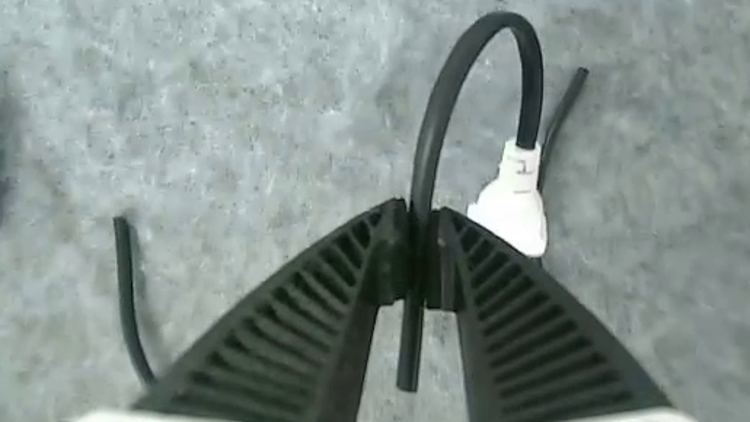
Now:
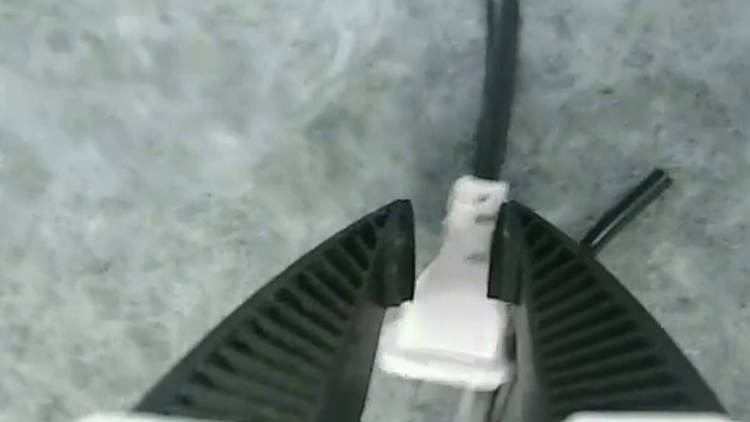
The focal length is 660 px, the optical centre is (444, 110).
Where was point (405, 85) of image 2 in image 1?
[425, 62]
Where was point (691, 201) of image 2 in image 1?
[618, 83]
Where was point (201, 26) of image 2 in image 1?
[307, 63]
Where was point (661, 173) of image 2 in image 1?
[587, 71]
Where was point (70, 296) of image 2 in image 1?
[263, 247]
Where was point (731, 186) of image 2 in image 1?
[637, 67]
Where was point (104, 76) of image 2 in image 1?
[261, 105]
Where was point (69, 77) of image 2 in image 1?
[243, 112]
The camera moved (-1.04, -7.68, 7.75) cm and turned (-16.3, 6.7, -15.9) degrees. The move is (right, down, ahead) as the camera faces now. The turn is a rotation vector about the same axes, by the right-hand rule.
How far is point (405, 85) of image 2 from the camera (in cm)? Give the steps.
Same point in image 1: (425, 62)
Lens distortion: small
Without the rotation = (425, 62) rotated by (16.3, -6.7, 15.9) degrees = (386, -150)
Shift in y = -150 − 85 = -235 px
Pixels from centre = -150 − 110 = -260 px
Depth = (focal length × move down − pixels from centre × move ahead) ÷ shift = (660 × (-7.68) − (-260) × 7.75) ÷ (-235) = (-5068.8 − (-2015)) ÷ (-235) = -3053.8 ÷ (-235) = 13.0 cm
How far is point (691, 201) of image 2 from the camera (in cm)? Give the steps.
Same point in image 1: (618, 83)
Lens distortion: small
Without the rotation = (618, 83) rotated by (16.3, -6.7, 15.9) degrees = (571, -67)
Shift in y = -67 − 201 = -268 px
Pixels from centre = -67 − 110 = -177 px
Depth = (focal length × move down − pixels from centre × move ahead) ÷ shift = (660 × (-7.68) − (-177) × 7.75) ÷ (-268) = (-5068.8 − (-1371.75)) ÷ (-268) = -3697.05 ÷ (-268) = 13.8 cm
